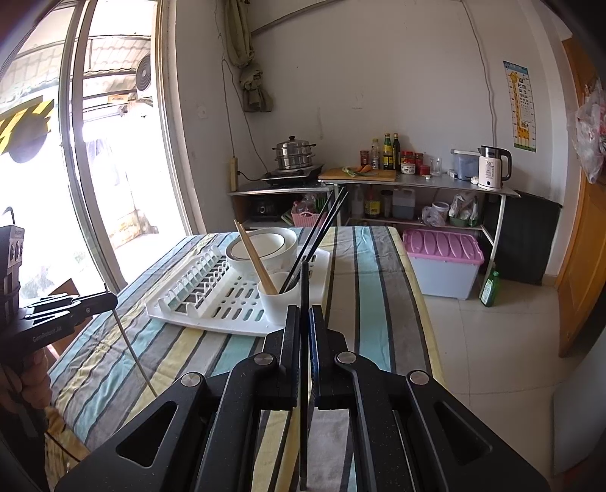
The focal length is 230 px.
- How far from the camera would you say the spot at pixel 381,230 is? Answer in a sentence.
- It's about 0.65 m away.
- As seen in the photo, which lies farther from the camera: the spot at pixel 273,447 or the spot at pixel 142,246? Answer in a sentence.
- The spot at pixel 142,246 sits farther back.
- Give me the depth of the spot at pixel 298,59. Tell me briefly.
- 1.32 m.
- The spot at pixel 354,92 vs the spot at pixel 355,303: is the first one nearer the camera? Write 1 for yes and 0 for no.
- 0
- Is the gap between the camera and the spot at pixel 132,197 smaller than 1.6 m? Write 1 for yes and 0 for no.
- 0
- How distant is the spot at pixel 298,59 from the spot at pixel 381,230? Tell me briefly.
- About 1.59 m apart.
